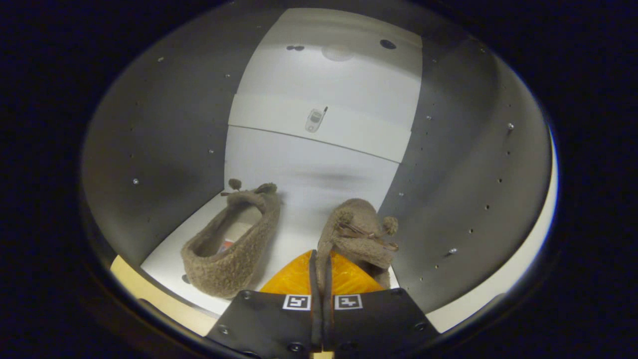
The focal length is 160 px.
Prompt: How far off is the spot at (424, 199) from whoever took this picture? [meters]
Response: 0.19 m.

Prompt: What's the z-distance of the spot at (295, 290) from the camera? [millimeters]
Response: 76 mm.

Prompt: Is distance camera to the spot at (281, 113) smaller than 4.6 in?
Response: No.

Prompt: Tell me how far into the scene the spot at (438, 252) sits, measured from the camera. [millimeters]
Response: 132 mm.

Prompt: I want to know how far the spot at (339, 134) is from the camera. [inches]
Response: 10 in.

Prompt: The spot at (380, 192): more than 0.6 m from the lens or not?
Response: No.

